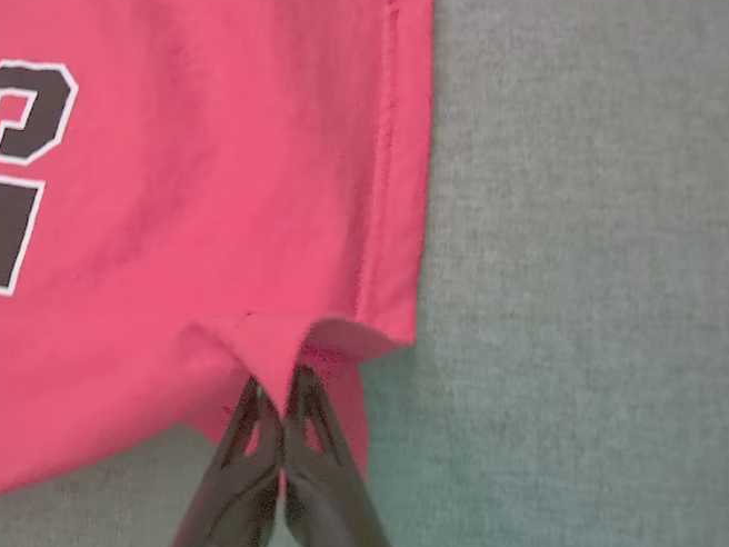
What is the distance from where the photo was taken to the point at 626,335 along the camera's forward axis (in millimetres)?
159

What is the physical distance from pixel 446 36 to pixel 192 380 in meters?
0.137

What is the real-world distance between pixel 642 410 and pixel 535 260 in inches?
1.93

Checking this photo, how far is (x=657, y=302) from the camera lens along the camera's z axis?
0.161 metres

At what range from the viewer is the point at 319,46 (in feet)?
0.615

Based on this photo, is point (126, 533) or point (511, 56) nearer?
point (126, 533)

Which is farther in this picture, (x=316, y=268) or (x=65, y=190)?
(x=65, y=190)

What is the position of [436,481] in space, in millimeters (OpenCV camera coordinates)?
(20, 58, 152)

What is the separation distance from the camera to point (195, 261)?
173mm

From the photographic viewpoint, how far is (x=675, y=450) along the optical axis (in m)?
0.150

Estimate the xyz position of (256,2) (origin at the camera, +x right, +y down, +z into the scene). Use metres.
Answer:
(-0.037, -0.090, 0.189)

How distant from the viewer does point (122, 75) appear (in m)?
0.194

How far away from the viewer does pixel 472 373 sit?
0.159m

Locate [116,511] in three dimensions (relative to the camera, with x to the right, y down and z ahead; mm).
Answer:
(-78, 75, 156)

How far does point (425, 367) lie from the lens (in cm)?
16.0

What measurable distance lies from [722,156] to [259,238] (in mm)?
134

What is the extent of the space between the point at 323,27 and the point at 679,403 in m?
0.155

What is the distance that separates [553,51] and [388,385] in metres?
0.116

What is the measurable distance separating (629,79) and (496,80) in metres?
0.038

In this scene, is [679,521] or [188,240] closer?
[679,521]

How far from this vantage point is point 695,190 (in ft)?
0.559
